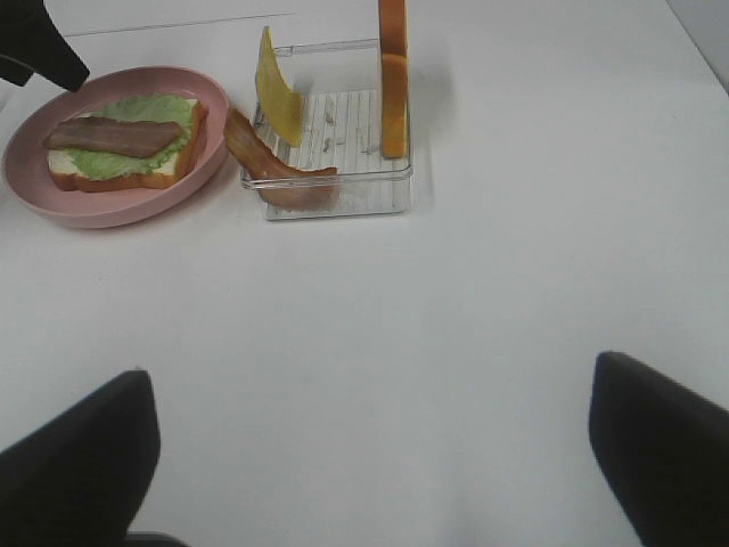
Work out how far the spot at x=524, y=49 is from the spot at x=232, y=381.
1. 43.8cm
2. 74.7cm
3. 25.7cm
1

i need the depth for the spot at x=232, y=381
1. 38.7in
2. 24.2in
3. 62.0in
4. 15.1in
4

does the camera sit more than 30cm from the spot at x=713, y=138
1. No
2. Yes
2

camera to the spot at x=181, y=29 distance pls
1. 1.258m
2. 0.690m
2

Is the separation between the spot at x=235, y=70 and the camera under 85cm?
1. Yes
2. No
1

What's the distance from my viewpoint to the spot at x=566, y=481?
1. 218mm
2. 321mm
2

